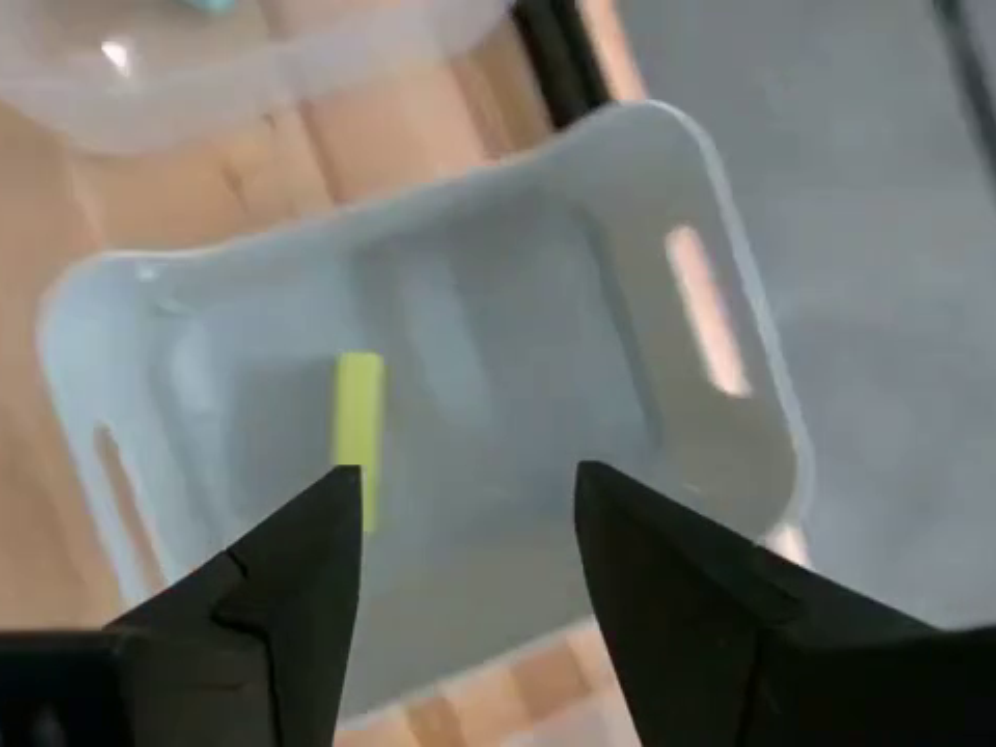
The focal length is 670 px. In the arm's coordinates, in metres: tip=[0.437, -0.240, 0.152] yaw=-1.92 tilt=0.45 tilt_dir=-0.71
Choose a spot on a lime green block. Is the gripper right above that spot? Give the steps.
Lime green block: at (357, 432)
Spot straight below the gripper: (380, 451)
Gap right in the picture ≈ -0.009 m
Gap up in the picture ≈ 0.006 m
Picture right, in the arm's axes = (cos(yaw), sin(yaw)) = (cos(-1.92), sin(-1.92)) = (-0.342, -0.940)
Picture up, in the arm's axes = (-sin(yaw), cos(yaw)) = (0.940, -0.342)
Move = gap right × picture right + gap up × picture up = -0.009 × (-0.342, -0.940) + 0.006 × (0.940, -0.342) = (0.009, 0.006) m
Target = tip + move = (0.437, -0.240) + (0.009, 0.006) = (0.446, -0.234) m
Distance to move = √(0.009² + 0.006²) = 0.011 m
Lined up (within 0.02 m)? 0.011 < 0.02, so yes
